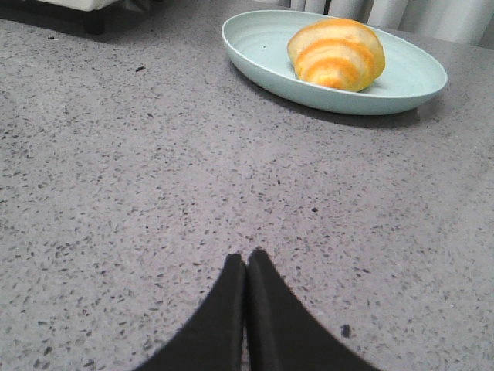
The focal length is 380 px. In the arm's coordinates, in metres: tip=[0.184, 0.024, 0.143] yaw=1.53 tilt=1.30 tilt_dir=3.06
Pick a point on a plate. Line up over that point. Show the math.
Plate: pixel (255, 46)
Spot straight below the gripper: (240, 346)
Gap right in the image ≈ 0.014 m
Gap up in the image ≈ 0.303 m
Image right, in the arm's axes = (cos(yaw), sin(yaw)) = (cos(1.53), sin(1.53)) = (0.041, 0.999)
Image up, in the arm's axes = (-sin(yaw), cos(yaw)) = (-0.999, 0.041)
Move = gap right * image right + gap up * image up = 0.014 * (0.041, 0.999) + 0.303 * (-0.999, 0.041) = (-0.302, 0.026) m
Goal = tip + move = (0.184, 0.024) + (-0.302, 0.026) = (-0.118, 0.050) m
Length of the move = sqrt((-0.302)^2 + 0.026^2) = 0.303 m
Lined up to begin with (within 0.02 m)? 0.303 >= 0.02, so no
